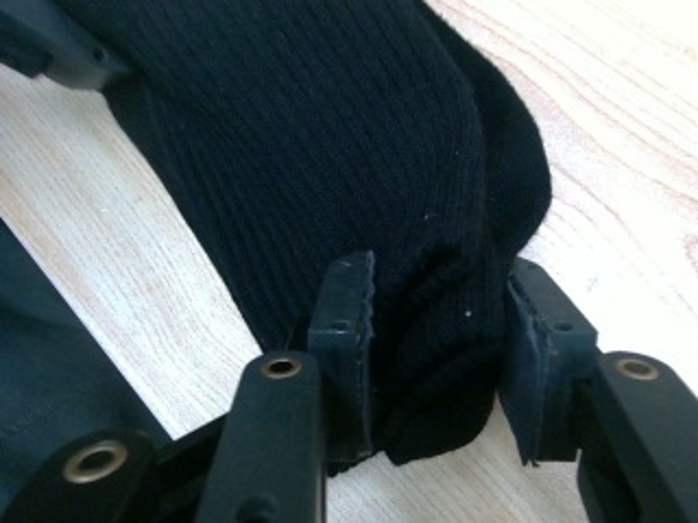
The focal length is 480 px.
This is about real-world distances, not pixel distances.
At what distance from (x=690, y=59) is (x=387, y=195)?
9.8 centimetres

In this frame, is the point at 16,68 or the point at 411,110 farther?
the point at 16,68

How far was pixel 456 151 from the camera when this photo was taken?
94 millimetres

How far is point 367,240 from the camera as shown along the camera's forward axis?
0.103 m

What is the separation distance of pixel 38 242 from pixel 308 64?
110 mm

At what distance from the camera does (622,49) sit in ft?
0.417

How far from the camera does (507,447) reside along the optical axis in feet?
0.380

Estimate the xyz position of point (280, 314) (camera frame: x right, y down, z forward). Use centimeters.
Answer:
(-1.6, 1.3, 11.4)

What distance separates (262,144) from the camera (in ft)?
0.367

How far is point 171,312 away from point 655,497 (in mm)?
128

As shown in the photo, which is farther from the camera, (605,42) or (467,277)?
(605,42)

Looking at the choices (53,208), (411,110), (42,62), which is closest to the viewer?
(411,110)

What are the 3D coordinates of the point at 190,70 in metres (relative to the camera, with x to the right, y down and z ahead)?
(-0.034, -0.042, 0.107)

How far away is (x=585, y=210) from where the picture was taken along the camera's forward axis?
0.122 metres

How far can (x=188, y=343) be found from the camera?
0.459 ft

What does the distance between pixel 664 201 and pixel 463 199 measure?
0.226ft

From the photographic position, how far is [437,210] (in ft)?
0.291

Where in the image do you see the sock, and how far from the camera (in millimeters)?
[310,131], 107 millimeters
